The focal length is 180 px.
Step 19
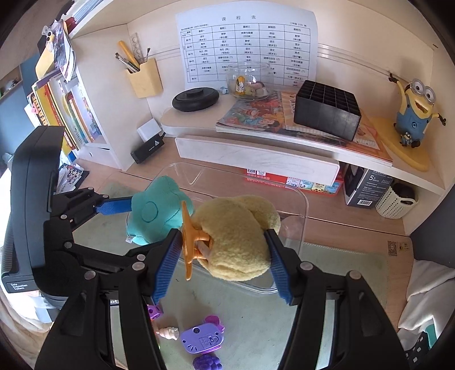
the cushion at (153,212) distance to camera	16 centimeters
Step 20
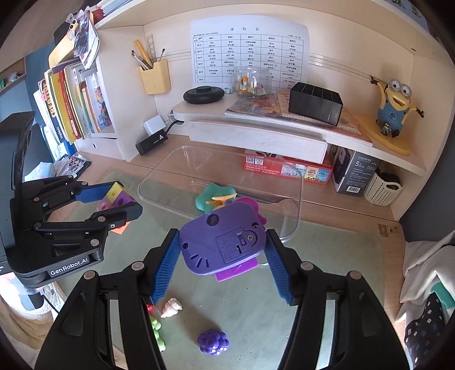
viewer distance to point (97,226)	11 centimeters
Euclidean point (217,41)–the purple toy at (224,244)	45 centimeters
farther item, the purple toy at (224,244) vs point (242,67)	point (242,67)
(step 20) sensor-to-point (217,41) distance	32 centimeters
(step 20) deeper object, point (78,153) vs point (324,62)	point (78,153)
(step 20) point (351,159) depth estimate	29 centimeters
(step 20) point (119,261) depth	25 centimeters
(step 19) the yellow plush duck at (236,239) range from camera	9 centimeters
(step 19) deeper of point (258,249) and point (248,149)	point (248,149)
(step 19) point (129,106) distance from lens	40 centimeters
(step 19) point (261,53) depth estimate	27 centimeters
